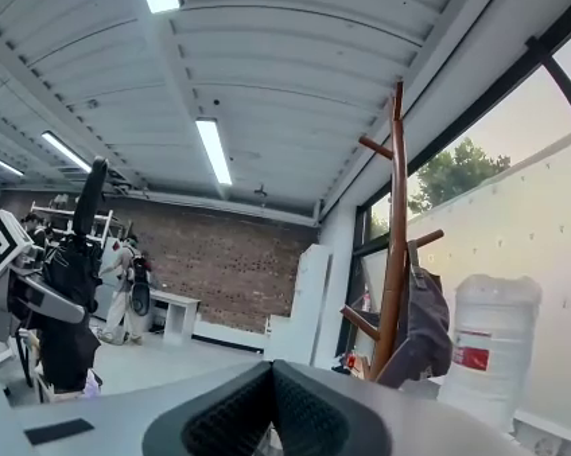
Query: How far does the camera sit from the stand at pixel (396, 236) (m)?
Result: 0.364 metres
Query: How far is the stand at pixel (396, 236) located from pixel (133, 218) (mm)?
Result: 4748 millimetres
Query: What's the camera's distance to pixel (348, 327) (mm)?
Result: 2429 millimetres
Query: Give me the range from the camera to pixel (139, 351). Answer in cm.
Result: 196.9 centimetres
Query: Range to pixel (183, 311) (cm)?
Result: 296.7 centimetres
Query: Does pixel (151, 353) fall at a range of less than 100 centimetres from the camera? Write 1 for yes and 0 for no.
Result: 0
